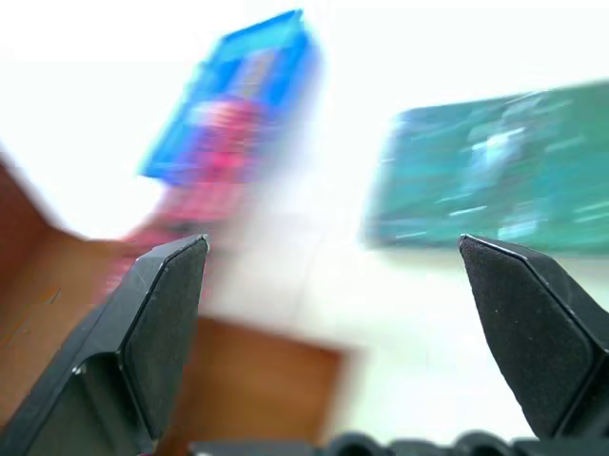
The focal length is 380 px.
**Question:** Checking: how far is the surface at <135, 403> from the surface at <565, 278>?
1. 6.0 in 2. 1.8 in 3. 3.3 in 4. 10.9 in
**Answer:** 3

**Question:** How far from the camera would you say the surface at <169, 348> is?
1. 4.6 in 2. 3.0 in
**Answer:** 2

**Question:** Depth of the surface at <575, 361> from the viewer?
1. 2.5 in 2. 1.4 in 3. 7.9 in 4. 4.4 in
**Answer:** 1

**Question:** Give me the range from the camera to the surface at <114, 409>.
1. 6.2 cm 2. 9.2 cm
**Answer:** 1

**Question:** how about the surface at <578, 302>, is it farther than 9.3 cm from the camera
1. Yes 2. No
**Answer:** 2

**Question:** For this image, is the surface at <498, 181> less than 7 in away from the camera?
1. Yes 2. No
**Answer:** 2

